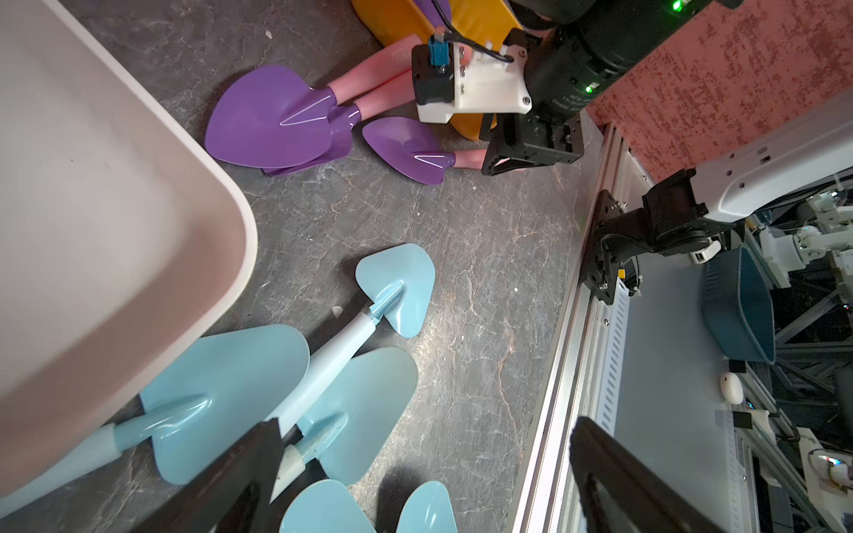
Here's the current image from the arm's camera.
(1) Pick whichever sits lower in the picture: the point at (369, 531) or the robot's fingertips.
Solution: the point at (369, 531)
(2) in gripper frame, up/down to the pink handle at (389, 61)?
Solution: 0.120 m up
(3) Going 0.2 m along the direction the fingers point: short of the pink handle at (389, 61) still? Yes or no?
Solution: yes
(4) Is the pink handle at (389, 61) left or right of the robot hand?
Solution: left
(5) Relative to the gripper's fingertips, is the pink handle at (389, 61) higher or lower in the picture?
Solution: higher
